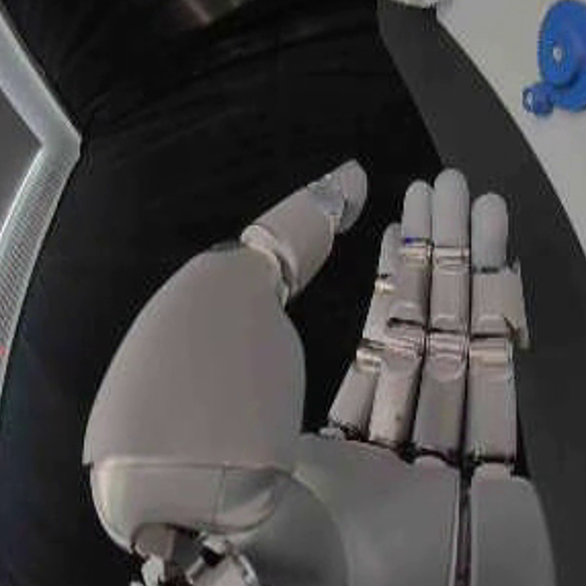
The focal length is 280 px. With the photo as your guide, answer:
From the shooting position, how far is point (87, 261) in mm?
902

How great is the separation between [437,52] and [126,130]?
58.50 inches

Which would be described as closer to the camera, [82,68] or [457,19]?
[457,19]

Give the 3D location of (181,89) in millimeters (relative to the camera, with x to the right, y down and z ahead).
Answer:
(-598, -847, 1257)

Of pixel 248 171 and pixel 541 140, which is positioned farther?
pixel 248 171

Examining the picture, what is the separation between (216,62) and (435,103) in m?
1.262

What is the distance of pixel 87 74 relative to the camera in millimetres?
1030

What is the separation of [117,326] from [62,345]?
10.47 inches

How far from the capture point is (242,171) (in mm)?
895

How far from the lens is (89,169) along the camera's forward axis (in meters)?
1.177

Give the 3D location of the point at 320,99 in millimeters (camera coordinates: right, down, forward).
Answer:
(100, -593, 969)

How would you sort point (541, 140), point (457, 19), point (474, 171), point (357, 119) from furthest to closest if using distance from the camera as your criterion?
1. point (357, 119)
2. point (474, 171)
3. point (457, 19)
4. point (541, 140)

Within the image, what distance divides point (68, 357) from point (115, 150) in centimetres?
86.6

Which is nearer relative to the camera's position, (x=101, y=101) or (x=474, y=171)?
(x=474, y=171)

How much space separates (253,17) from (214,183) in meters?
0.761

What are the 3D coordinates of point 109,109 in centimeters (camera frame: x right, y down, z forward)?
(-105.2, -81.3, 126.2)

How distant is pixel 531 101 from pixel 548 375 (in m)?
0.205

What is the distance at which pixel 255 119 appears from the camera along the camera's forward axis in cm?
99.7

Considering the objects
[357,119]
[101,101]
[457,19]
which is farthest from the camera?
[101,101]

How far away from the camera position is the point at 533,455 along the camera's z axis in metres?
0.222

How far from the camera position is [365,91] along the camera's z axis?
3.082 feet

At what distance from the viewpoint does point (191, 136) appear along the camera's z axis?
3.459 feet

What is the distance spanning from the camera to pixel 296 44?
3.892ft
